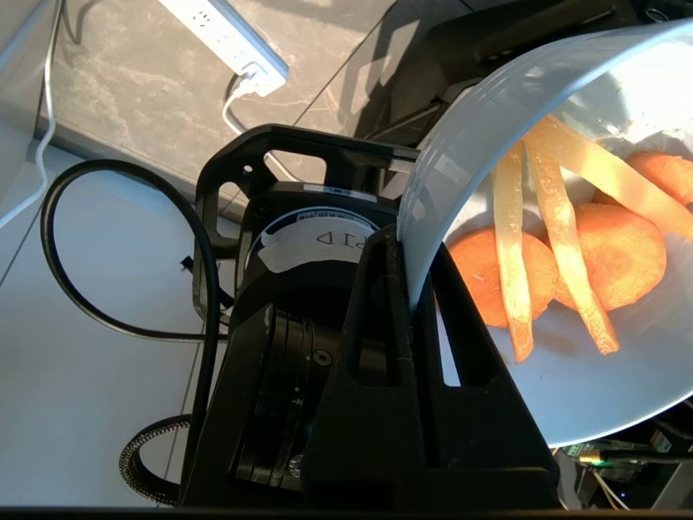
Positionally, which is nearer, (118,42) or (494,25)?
(494,25)

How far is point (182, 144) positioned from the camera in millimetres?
924

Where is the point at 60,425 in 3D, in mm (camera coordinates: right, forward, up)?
(-425, 708, -247)

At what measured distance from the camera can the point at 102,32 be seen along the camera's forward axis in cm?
73.4

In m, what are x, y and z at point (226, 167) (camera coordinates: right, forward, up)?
(-0.066, 0.264, 0.051)

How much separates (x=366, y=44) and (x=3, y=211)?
0.646 metres

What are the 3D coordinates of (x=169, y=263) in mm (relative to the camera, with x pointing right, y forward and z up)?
(-342, 925, -7)

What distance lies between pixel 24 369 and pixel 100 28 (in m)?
0.525

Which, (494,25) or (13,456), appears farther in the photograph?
(13,456)

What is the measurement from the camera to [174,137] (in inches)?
35.73

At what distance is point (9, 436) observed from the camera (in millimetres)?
669

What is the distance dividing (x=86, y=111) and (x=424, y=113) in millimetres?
671

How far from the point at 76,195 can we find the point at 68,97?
17.2cm

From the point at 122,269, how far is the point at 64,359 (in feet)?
0.603

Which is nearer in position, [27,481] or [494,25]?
[494,25]

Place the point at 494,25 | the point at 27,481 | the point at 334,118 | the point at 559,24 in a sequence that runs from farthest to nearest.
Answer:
the point at 334,118
the point at 27,481
the point at 494,25
the point at 559,24

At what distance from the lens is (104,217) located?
2.922 ft

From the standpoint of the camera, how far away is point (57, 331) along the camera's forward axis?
2.489 feet

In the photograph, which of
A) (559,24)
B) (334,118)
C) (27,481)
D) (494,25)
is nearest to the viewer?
(559,24)

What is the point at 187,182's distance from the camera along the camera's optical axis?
1.018 meters

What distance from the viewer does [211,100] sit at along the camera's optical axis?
2.694 feet

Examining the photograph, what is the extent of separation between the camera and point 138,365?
809 millimetres

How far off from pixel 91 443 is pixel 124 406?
0.227 feet
